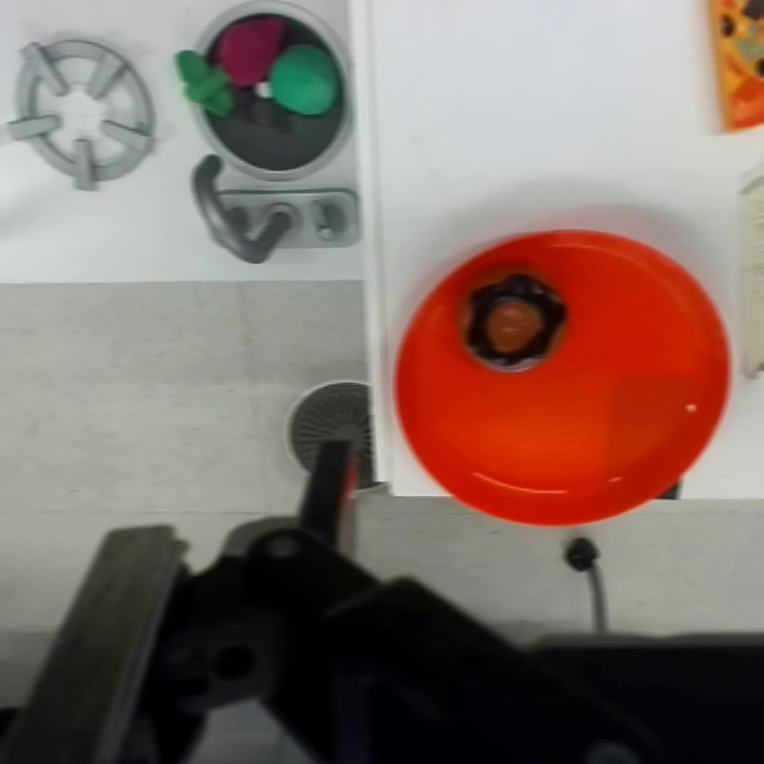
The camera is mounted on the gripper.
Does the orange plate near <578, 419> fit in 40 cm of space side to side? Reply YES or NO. YES
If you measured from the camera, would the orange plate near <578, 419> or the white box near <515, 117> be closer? The white box
